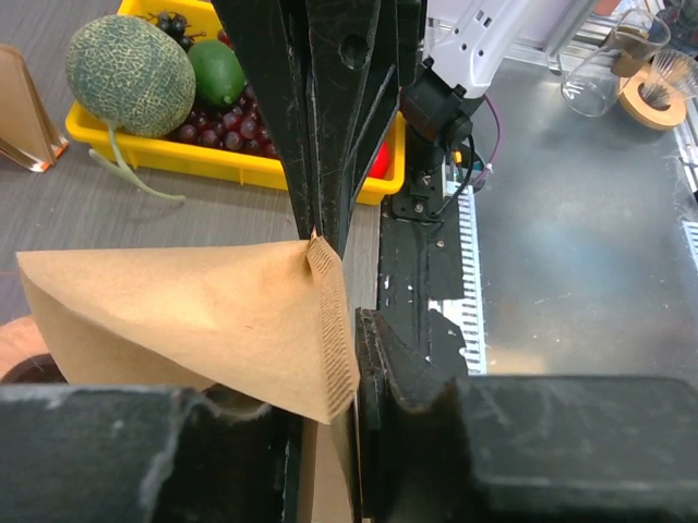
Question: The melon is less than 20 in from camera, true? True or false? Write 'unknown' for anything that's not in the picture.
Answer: True

